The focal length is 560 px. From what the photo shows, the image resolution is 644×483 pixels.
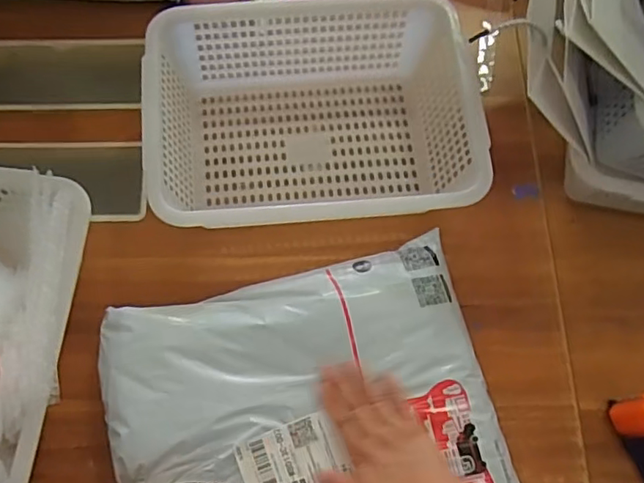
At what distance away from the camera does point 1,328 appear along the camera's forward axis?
0.469 metres

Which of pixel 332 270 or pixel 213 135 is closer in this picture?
pixel 332 270

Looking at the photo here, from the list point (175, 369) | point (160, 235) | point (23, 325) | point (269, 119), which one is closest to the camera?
point (23, 325)

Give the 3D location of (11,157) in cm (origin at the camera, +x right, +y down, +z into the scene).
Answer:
(-38.9, -10.4, 69.0)

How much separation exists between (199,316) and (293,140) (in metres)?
0.267

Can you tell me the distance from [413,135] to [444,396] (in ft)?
1.069

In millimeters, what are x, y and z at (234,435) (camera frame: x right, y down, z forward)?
(-83, 181, 508)

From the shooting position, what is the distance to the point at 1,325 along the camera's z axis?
1.543 ft

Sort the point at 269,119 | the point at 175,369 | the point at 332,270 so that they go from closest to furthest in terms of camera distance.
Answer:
1. the point at 175,369
2. the point at 332,270
3. the point at 269,119

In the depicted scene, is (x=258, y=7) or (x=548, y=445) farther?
(x=258, y=7)

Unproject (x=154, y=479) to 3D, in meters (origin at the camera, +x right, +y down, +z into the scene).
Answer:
(-0.158, 0.224, 0.505)

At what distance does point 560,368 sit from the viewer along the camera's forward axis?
62.2 centimetres

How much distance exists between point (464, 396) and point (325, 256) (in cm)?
21.8

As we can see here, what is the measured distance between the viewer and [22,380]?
0.442m

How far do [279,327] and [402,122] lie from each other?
1.070 feet

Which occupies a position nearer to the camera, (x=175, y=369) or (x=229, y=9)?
(x=175, y=369)

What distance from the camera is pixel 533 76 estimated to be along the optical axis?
52.6 cm

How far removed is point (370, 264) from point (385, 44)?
11.47 inches

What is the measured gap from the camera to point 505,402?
60.1 centimetres

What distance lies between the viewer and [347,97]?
0.738 m

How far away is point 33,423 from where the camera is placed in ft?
1.495

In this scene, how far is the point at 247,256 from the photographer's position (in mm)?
647

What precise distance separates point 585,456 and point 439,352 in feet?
0.649
